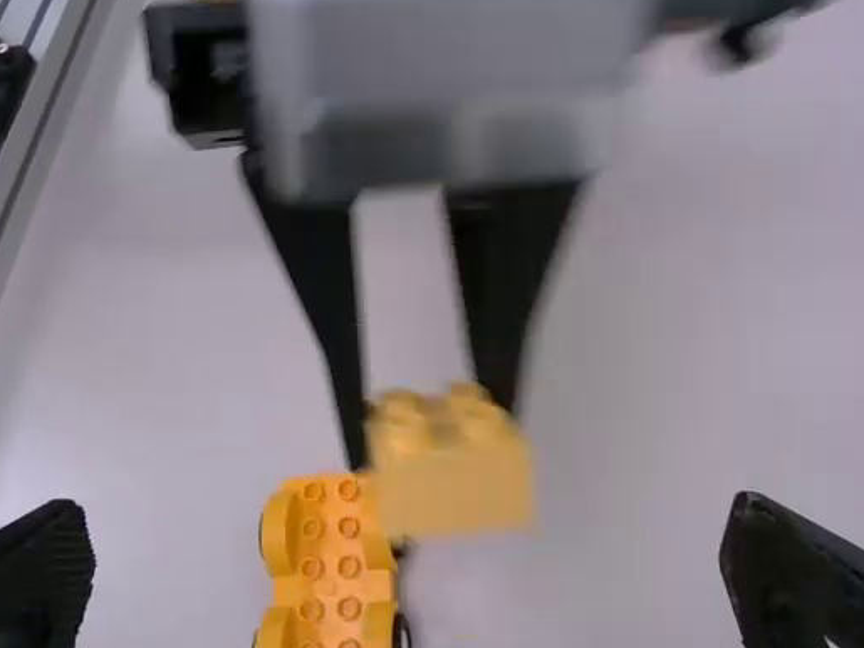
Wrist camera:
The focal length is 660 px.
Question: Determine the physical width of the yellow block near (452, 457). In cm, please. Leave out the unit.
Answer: 3.3

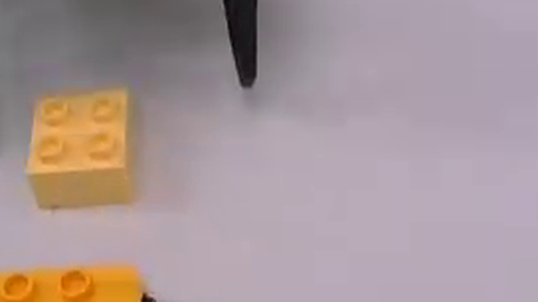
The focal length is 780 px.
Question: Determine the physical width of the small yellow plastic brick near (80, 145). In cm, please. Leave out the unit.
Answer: 3.1

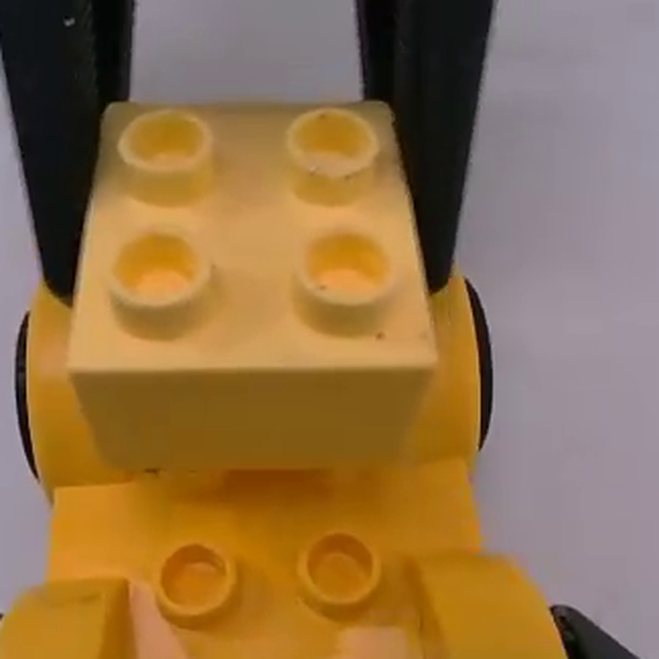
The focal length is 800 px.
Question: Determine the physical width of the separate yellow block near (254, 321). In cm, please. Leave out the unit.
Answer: 3.1

